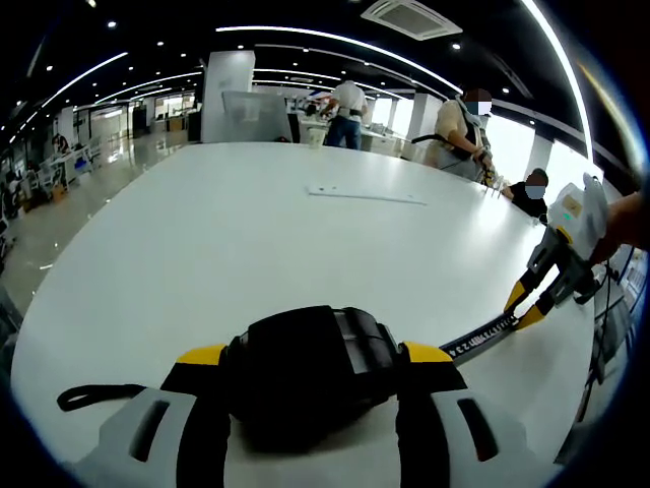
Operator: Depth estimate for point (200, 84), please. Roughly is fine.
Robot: About 354 cm.
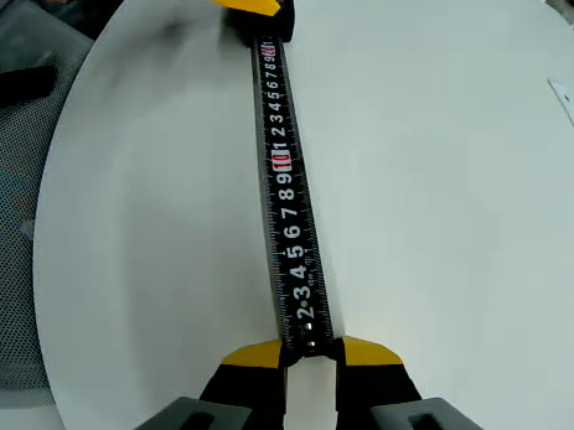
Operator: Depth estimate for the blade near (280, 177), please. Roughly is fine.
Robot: About 13 cm.
